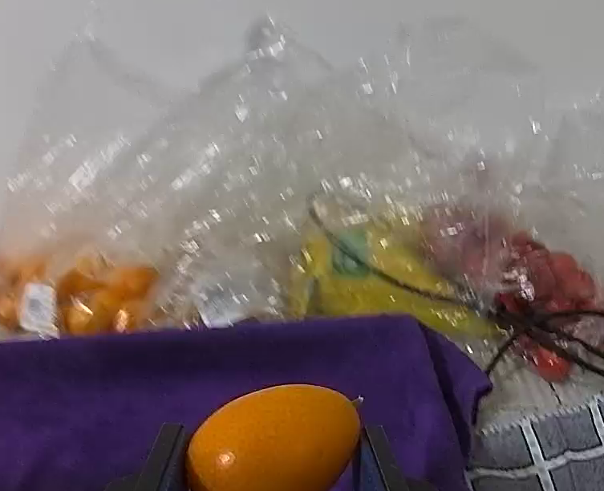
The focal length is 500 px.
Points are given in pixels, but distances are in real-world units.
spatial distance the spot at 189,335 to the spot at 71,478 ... 108 millimetres
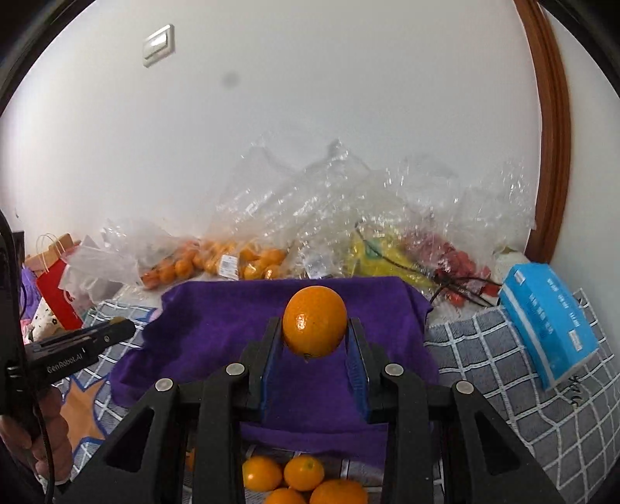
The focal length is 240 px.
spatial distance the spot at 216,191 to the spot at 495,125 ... 554 millimetres
